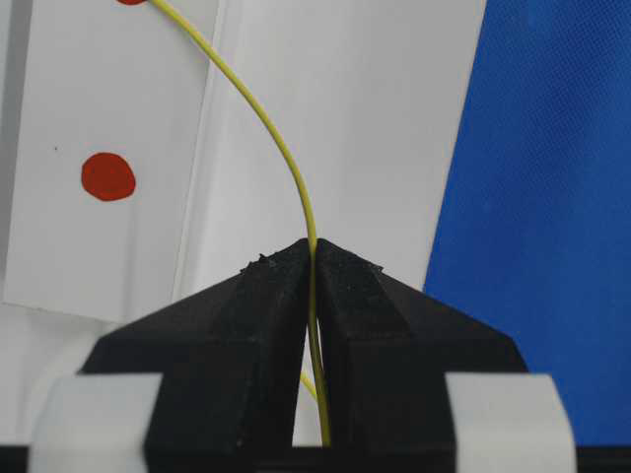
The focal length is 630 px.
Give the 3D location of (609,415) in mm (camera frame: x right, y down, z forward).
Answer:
(125, 75, 254)

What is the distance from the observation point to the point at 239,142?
0.217 m

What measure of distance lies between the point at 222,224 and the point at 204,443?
0.537 feet

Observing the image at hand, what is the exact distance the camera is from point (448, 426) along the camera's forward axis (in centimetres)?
6.5

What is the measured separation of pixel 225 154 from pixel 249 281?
111 mm

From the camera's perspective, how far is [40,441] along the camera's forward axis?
6.4 cm

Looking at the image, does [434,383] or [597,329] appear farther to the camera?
[597,329]

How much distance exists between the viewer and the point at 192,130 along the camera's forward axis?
0.195 m

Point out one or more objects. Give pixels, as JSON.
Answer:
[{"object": "thin yellow solder", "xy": [286, 157]}]

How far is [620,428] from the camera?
0.256 metres

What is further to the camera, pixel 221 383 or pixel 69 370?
pixel 69 370

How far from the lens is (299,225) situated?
0.738 feet

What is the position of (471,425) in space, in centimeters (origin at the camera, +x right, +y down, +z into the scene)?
(1.7, 2.0, 6.5)

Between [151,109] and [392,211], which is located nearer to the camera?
[151,109]

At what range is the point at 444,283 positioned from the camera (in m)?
0.238

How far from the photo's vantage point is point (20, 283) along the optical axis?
8.02 inches

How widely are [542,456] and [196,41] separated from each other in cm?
15.5

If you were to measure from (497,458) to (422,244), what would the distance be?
6.62 inches
